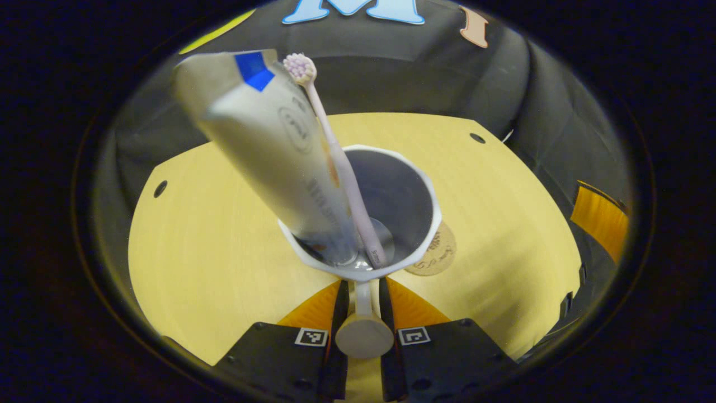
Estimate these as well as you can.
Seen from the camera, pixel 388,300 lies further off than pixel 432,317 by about 25 mm.
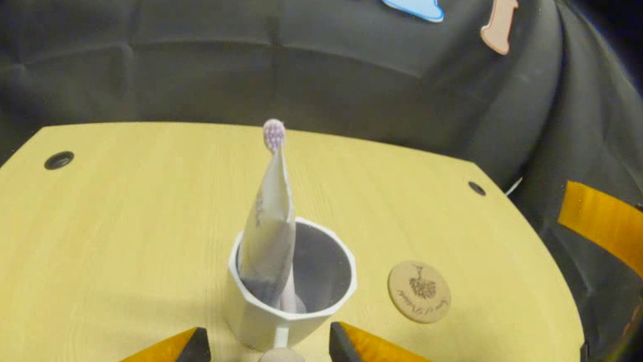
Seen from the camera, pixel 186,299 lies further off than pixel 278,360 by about 100 mm.
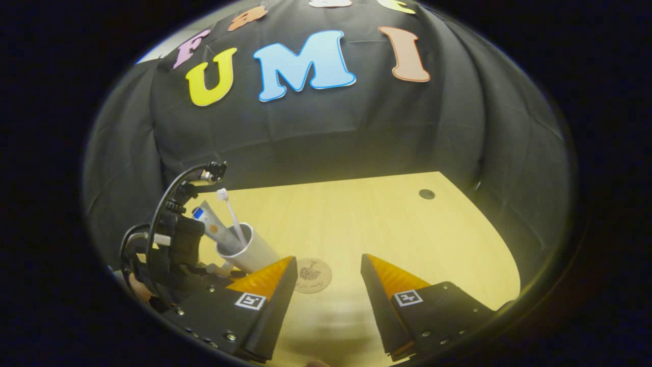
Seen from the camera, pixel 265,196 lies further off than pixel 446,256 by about 275 mm.
